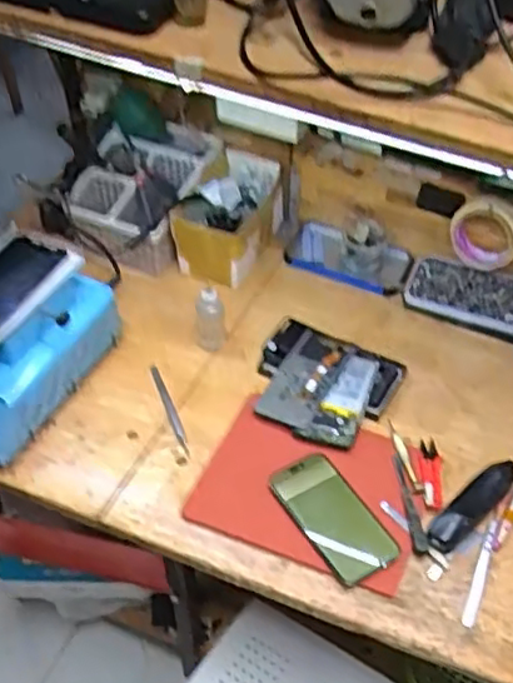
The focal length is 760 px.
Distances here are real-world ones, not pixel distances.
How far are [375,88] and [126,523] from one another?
49.1cm

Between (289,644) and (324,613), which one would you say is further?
(289,644)

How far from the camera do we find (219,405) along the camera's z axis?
93.4cm

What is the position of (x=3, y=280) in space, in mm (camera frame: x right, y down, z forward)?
(-282, -63, 893)

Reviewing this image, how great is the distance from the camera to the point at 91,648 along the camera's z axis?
1.446 meters

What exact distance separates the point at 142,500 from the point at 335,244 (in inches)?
18.68

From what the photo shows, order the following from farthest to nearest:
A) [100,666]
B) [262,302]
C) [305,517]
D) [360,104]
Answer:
[100,666], [262,302], [305,517], [360,104]

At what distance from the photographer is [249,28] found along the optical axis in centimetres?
71.1

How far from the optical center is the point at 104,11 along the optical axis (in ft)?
2.447

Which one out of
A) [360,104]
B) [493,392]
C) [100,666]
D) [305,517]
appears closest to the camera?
[360,104]

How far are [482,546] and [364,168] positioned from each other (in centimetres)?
51.5

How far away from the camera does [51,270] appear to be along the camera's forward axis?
0.883 metres

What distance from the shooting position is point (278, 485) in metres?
0.830

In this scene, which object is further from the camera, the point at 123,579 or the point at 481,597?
the point at 123,579

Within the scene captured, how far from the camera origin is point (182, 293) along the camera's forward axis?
1.038 metres

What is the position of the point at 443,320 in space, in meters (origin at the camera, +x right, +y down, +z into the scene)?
(0.254, -0.025, 1.031)

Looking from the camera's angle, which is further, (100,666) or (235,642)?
(100,666)

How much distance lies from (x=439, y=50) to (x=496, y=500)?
0.452 metres

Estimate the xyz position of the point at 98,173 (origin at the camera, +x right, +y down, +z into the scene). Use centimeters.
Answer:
(-20.6, -21.4, 106.2)

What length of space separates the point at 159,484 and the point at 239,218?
16.00 inches

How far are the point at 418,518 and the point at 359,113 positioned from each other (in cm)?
41.9

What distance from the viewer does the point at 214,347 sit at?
0.981 metres

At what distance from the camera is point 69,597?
3.845ft
